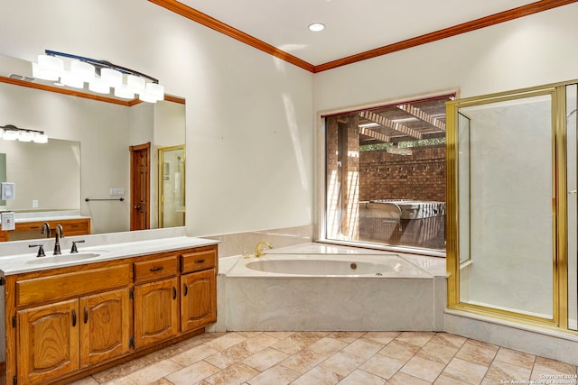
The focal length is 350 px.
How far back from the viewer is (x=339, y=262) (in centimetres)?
369

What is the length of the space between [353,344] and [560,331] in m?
1.45

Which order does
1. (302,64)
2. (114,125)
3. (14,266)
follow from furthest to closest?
(302,64), (114,125), (14,266)

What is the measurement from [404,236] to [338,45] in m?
2.24

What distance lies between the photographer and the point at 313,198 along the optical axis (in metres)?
4.57

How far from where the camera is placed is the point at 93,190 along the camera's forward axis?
267cm

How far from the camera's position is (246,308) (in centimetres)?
298

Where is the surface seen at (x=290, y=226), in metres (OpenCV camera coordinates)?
(0.02, 0.41, 4.23)

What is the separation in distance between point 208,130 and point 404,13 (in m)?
2.08

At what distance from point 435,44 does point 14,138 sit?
3693 millimetres

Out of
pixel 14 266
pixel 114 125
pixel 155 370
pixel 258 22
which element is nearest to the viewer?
pixel 14 266

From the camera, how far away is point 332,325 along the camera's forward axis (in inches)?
117

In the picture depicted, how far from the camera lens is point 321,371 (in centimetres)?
231

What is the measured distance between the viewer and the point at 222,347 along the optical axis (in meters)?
2.67

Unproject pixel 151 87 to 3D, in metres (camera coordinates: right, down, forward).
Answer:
(-1.08, -0.83, 2.77)

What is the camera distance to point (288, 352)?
2.60 metres

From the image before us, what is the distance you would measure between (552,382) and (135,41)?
12.3ft

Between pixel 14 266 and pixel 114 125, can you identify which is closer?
pixel 14 266

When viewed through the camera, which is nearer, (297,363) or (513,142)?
(297,363)

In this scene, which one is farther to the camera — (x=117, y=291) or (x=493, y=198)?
(x=493, y=198)

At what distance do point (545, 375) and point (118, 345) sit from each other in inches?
108

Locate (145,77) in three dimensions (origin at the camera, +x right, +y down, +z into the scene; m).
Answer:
(-1.12, -0.90, 2.78)

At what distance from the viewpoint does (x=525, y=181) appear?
119 inches
